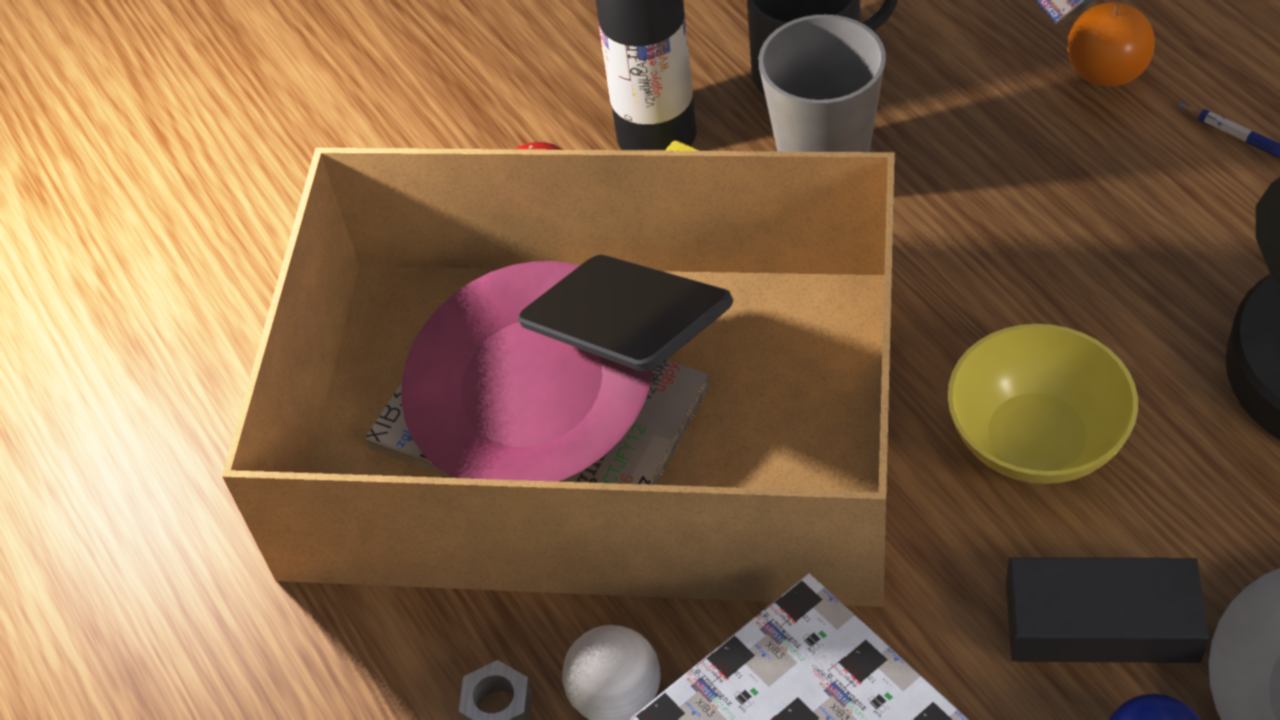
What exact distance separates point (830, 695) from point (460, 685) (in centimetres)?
23.1

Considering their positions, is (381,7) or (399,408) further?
(381,7)

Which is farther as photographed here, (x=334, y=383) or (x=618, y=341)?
(x=334, y=383)

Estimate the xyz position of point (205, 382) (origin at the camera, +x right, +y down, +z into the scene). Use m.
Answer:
(-0.299, 0.015, 1.231)

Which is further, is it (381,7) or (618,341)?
(381,7)

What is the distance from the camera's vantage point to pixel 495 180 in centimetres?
118.9

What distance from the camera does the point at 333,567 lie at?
1107mm

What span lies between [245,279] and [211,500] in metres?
0.188

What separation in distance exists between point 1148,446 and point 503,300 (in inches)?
16.83

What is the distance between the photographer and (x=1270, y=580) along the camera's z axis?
103.8cm

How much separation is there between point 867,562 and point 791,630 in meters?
0.066

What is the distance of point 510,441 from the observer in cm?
115.0

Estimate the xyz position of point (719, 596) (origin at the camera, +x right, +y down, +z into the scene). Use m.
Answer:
(0.048, 0.144, 1.087)

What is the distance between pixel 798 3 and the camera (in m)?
1.356

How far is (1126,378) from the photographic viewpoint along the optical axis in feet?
3.637

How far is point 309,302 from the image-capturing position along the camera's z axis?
46.03 inches

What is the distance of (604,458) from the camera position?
1.143 m
